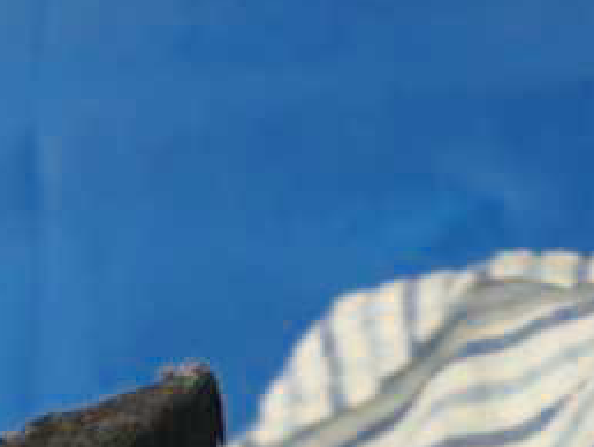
Prompt: depth from camera for the spot at [150, 164]
A rough figure will do.
Response: ~20 in

Prompt: What distance is the spot at [300, 3] from the camera at? A rough figure will do.
Response: ~22 in

Prompt: Okay, the spot at [150, 95] versus the spot at [224, 344]: which one's closer to the camera?
Response: the spot at [224, 344]

